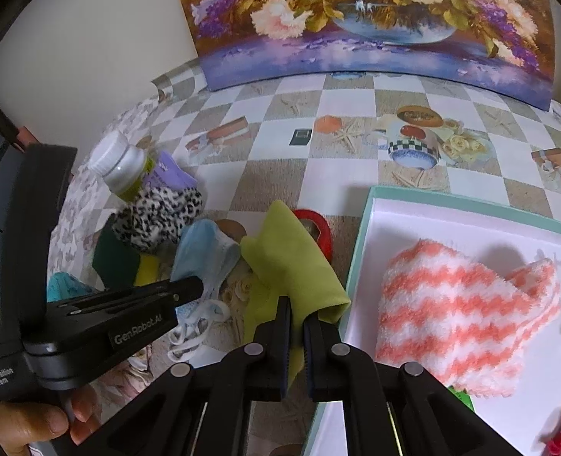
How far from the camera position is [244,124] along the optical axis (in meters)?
0.276

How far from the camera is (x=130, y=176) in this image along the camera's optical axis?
7.92 inches

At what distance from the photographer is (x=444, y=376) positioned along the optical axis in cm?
7.8

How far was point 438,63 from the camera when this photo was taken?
0.682ft

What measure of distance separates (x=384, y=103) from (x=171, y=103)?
16.08 inches

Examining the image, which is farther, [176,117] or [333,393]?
[176,117]

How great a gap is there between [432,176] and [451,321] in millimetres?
132

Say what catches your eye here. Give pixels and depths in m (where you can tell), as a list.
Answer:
- printed checkered tablecloth (274,131): 0.251 m
- counter (328,185): 0.198 m
- flower painting (366,27)

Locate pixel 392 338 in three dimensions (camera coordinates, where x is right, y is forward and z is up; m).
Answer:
(0.059, 0.105, -0.058)

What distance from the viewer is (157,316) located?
8.9 cm

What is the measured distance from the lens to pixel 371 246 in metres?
0.160

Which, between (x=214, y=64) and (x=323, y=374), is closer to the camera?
(x=323, y=374)

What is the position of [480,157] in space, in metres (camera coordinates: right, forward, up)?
(0.193, 0.162, 0.073)

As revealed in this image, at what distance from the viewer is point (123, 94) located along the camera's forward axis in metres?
0.490

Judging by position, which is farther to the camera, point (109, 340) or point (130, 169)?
point (130, 169)

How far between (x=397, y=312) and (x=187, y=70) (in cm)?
51.7

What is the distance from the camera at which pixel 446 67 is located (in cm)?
20.6

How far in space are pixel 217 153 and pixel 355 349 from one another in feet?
0.830
